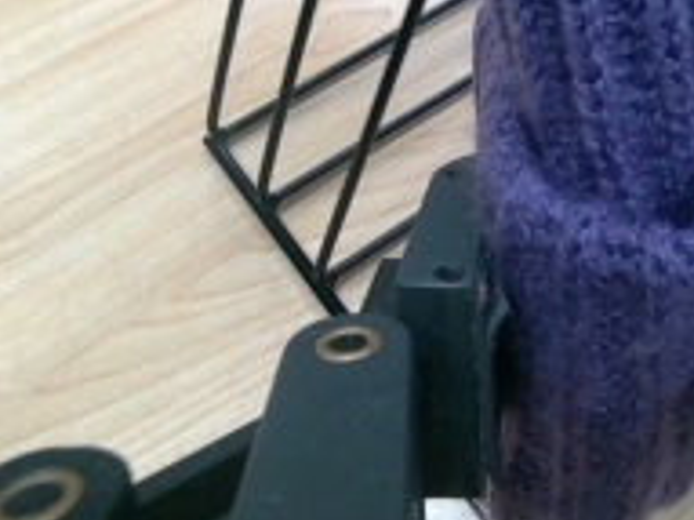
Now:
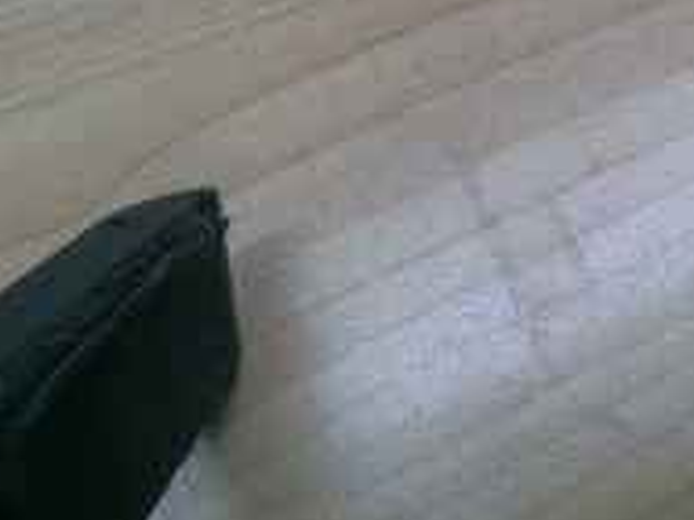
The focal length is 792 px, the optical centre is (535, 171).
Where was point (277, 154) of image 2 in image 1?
out of view
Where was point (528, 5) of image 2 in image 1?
out of view
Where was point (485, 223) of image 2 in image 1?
out of view
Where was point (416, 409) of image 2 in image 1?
out of view
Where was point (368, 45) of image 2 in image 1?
out of view
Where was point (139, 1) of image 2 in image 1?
out of view
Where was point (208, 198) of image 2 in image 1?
on the gripper
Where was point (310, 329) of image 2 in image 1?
out of view
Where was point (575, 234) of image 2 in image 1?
out of view
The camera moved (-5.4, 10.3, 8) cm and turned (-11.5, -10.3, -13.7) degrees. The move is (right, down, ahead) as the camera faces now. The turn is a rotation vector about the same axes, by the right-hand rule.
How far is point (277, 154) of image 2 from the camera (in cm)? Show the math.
Match in image 1: out of view, so can't triangulate
Depth by eye ≈ 10.9 cm
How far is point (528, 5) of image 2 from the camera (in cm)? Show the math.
Match in image 1: out of view, so can't triangulate
Depth by eye ≈ 11.6 cm
